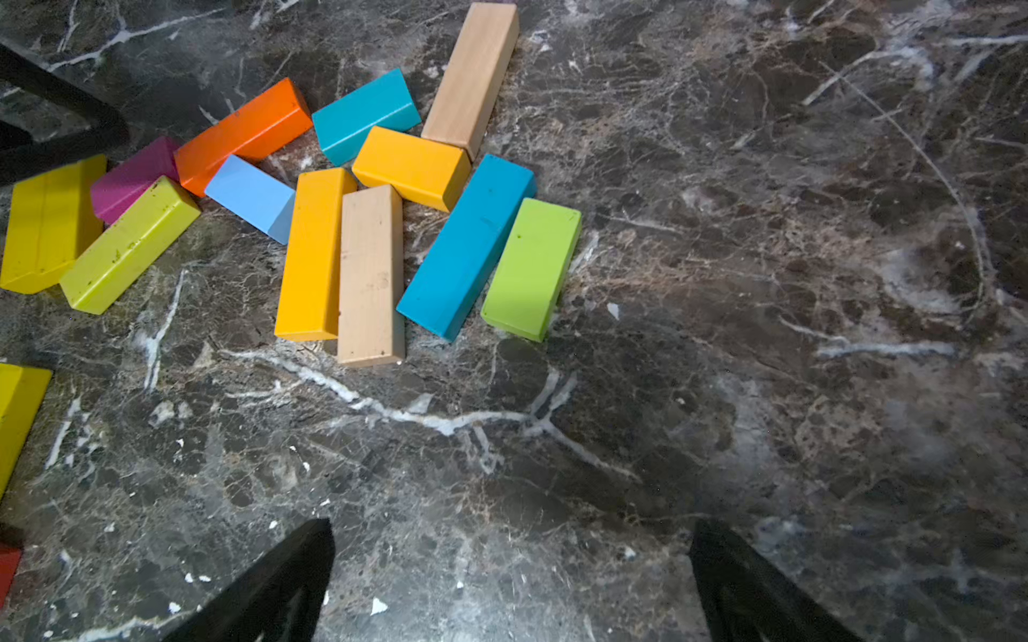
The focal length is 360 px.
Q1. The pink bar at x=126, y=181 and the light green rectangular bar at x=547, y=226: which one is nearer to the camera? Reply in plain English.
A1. Comparing the pink bar at x=126, y=181 with the light green rectangular bar at x=547, y=226, the nearer to the camera is the light green rectangular bar.

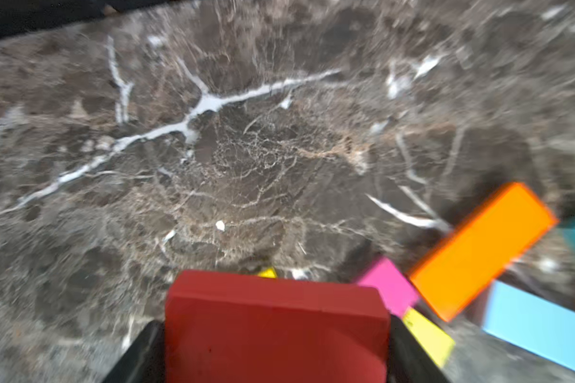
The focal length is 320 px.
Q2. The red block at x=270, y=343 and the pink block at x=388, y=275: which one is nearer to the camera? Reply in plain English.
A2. Comparing the red block at x=270, y=343 with the pink block at x=388, y=275, the nearer to the camera is the red block.

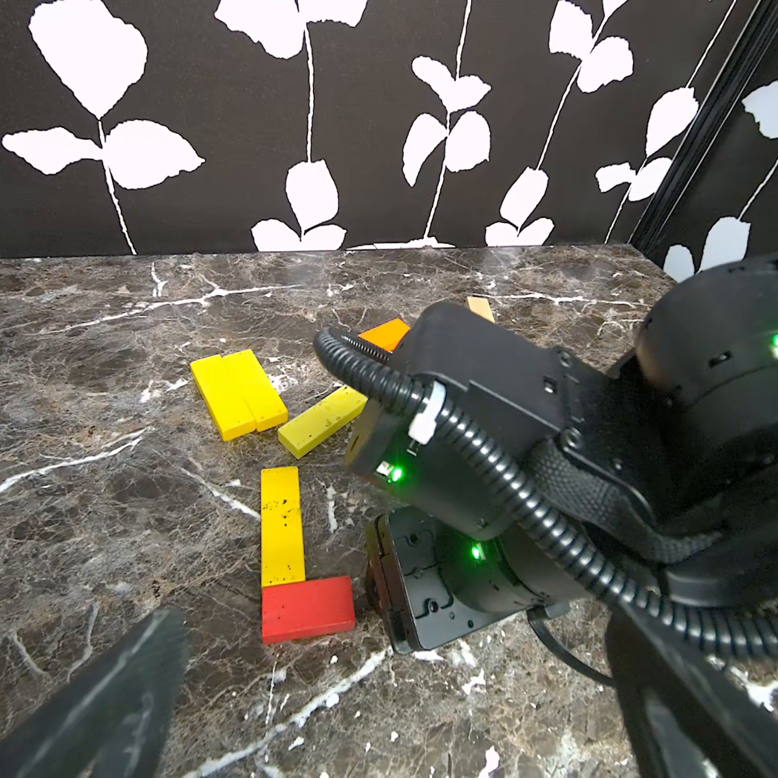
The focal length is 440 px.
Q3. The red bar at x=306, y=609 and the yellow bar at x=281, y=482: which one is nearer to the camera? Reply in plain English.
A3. Comparing the red bar at x=306, y=609 with the yellow bar at x=281, y=482, the nearer to the camera is the red bar.

